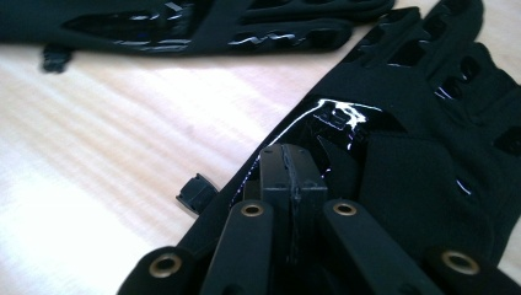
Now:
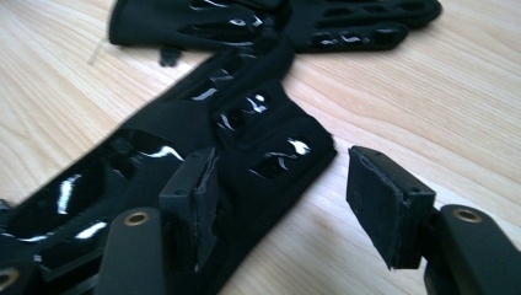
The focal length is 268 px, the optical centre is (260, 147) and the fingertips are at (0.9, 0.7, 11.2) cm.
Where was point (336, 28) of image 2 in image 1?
[264, 24]
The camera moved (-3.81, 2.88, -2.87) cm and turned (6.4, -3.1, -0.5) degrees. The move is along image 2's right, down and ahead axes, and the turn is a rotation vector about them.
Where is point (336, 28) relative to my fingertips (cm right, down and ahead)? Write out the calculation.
In image 1: (264, 24)
Lens distortion: small
Without the rotation = (264, 24) rotated by (-6.4, 3.1, 0.5) degrees = (279, 58)
Shift in x = 279 − 336 = -57 px
Pixels from centre = 279 − 260 = 19 px
Depth = (focal length × move right − pixels from centre × move ahead) / shift = (268 × (-3.81) − 19 × (-2.87)) / (-57) = (-1021.08 − (-54.53)) / (-57) = -966.55 / (-57) = 17.0 cm
Right of the camera = (x − centre x) × depth / focal length = (336 − 260) × 17.0 / 268 = 4.8 cm
Down from the camera = (y − centre y) × depth / focal length = (28 − 147) × 17.0 / 268 = -7.5 cm
From the fingertips = (right, down, depth) − fingertips = (4.8, -7.5, 17.0) − (0.9, 0.7, 11.2) = (3.9, -8.2, 5.8) cm
If I closed now, would that point be between the fingertips? no
